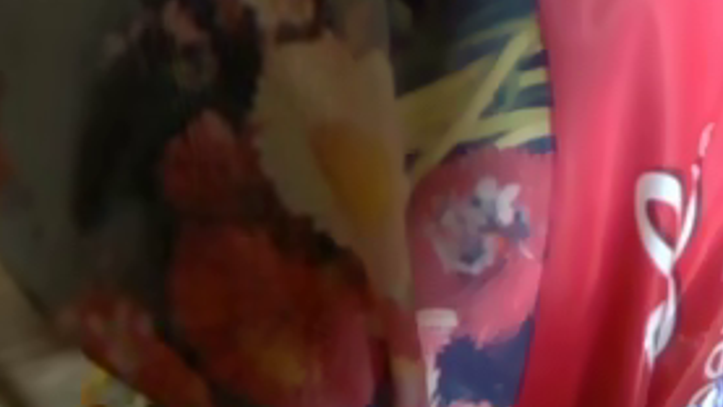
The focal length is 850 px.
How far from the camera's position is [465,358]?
63mm

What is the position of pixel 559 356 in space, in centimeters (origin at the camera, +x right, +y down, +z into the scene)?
(1.5, 1.2, 6.5)

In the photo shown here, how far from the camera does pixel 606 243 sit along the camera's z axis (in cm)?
6.4

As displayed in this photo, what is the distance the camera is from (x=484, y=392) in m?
0.06

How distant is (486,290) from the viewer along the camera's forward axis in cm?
6.3

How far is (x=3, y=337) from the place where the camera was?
0.967ft

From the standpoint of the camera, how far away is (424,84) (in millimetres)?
64

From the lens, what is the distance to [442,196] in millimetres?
63

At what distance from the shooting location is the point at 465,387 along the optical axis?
63 mm

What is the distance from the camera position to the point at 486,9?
0.06 m
